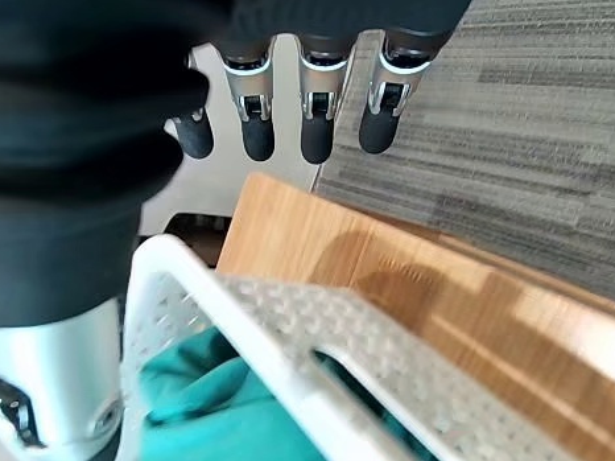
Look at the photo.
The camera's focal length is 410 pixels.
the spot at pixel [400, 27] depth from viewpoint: 8.1 cm
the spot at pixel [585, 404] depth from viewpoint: 16.6 cm
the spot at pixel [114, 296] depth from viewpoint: 6.3 cm
